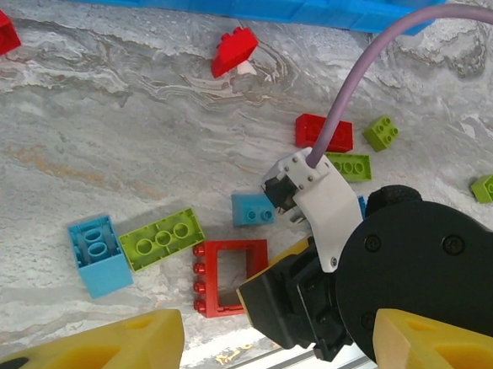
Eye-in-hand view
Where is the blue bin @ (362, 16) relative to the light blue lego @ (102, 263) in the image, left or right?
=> right
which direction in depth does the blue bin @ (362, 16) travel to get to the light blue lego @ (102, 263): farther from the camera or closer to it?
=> closer
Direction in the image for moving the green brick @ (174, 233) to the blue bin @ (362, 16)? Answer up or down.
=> up
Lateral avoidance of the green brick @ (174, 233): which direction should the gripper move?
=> right
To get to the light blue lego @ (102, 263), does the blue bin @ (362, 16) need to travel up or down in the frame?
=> down
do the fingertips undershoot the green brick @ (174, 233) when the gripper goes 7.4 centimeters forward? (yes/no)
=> yes
